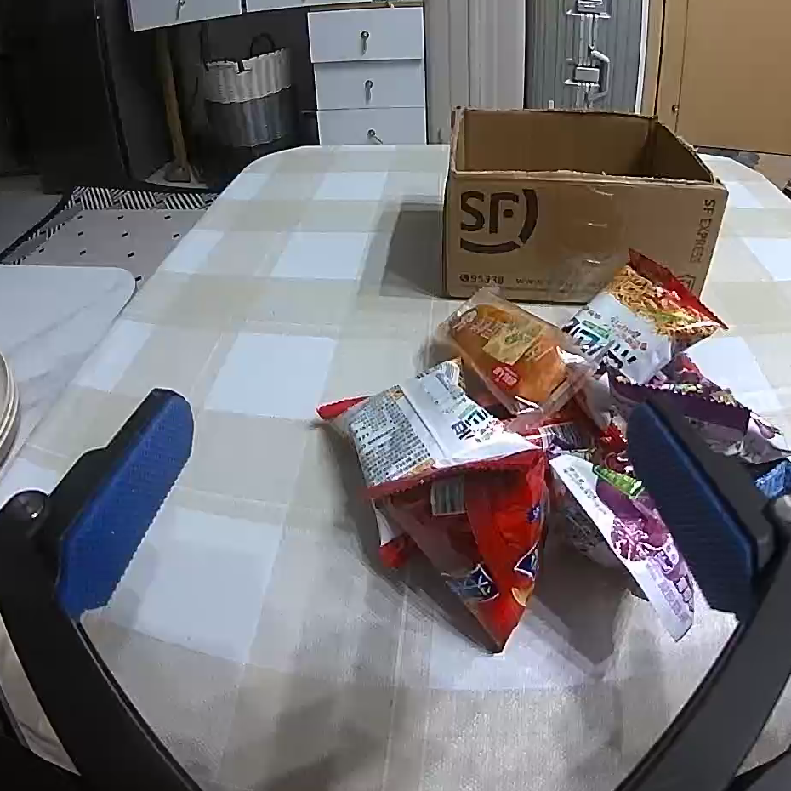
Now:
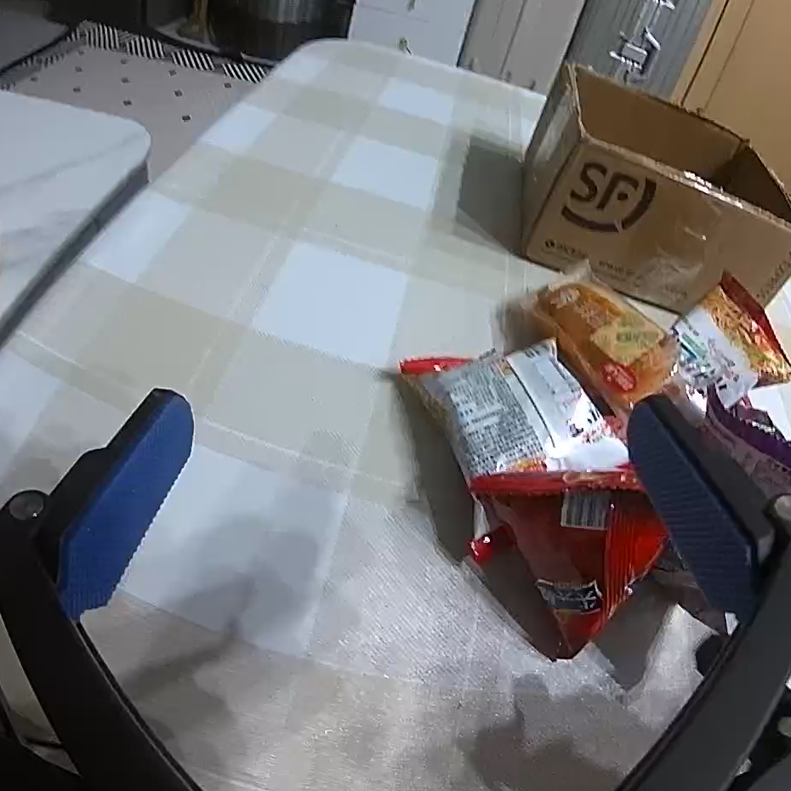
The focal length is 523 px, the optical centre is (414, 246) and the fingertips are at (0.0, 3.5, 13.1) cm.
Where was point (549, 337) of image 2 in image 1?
[450, 358]
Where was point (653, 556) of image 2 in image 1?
[534, 531]
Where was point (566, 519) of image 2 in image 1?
[435, 508]
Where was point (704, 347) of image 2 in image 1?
[607, 327]
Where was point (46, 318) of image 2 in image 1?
[46, 430]
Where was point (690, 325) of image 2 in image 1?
[591, 310]
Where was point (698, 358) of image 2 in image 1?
[601, 339]
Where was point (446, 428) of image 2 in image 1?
[358, 455]
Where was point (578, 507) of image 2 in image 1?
[441, 495]
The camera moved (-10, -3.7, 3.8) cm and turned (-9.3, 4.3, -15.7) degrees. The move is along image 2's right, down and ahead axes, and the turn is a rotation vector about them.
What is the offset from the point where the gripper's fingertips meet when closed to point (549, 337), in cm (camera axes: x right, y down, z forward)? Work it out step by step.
Match in image 1: (450, 358)
Lens distortion: small
Without the rotation = (450, 358) rotated by (9.3, -4.3, 15.7) degrees = (391, 273)
Disparity in x = 391 - 549 = -158 px
Pixels from centre = 391 - 414 = -23 px
Depth = (focal length · move right - pixels from centre · move ahead) / disparity = (523 · (-10) - (-23) · 3.8) / (-158) = (-5230 - (-87.4)) / (-158) = -5142.6 / (-158) = 32.5 cm
Right of the camera ≈ 8.7 cm
Down from the camera ≈ 5.9 cm
Offset = (right, down, depth) - fingertips = (8.7, 5.9, 32.5) - (0.0, 3.5, 13.1) = (8.7, 2.4, 19.4) cm
Between the fingers? no
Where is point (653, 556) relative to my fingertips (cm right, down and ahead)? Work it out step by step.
Match in image 1: (534, 531)
Lens distortion: too large to triangulate
Depth ≈ 18.5 cm
Right of the camera ≈ 10.7 cm
Down from the camera ≈ 13.9 cm
Offset = (right, down, depth) - fingertips = (10.7, 13.9, 18.5) - (0.0, 3.5, 13.1) = (10.7, 10.4, 5.4) cm
Between the fingers? no
